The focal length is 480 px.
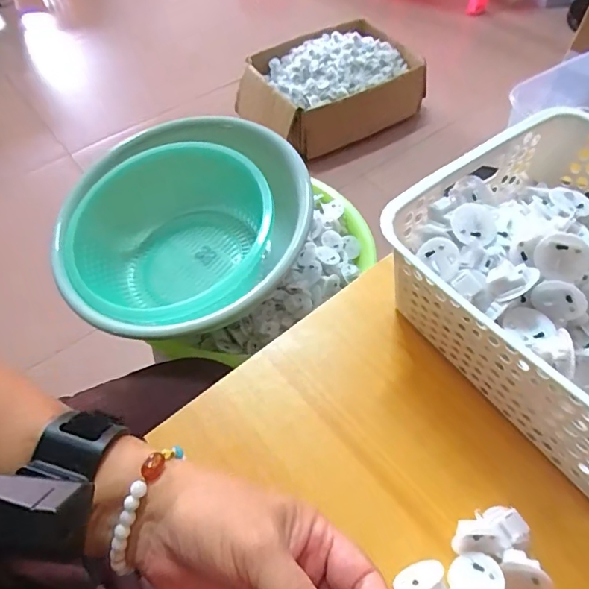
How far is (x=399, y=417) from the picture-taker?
38.1 cm

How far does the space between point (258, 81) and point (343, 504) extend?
1.280 meters

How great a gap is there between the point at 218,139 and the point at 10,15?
57.52 inches

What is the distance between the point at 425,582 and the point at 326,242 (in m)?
0.425

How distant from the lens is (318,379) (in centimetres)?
40.3

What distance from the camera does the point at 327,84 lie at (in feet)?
4.436

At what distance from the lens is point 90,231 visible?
1.991 ft

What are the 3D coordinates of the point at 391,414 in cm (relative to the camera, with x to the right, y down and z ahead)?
(7.7, 9.5, 38.3)

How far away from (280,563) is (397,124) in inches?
56.85

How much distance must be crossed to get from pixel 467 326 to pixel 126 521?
0.238 metres

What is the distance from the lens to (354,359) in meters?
0.411

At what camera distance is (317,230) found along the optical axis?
0.653 m

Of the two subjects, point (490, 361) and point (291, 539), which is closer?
point (291, 539)

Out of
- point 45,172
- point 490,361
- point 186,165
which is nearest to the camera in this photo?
point 490,361

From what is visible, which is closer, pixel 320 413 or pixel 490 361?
pixel 490 361

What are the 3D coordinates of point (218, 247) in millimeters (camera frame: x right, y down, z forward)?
(-98, -61, 621)

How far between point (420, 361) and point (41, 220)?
3.987ft

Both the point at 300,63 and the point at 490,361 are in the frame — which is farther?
the point at 300,63

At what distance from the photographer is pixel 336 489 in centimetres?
35.4

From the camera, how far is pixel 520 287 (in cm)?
30.6

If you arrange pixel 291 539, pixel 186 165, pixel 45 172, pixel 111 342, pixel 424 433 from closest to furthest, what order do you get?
pixel 291 539 → pixel 424 433 → pixel 186 165 → pixel 111 342 → pixel 45 172

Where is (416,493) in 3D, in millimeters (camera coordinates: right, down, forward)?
(88, 144, 349)

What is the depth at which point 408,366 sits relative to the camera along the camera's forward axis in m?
0.405
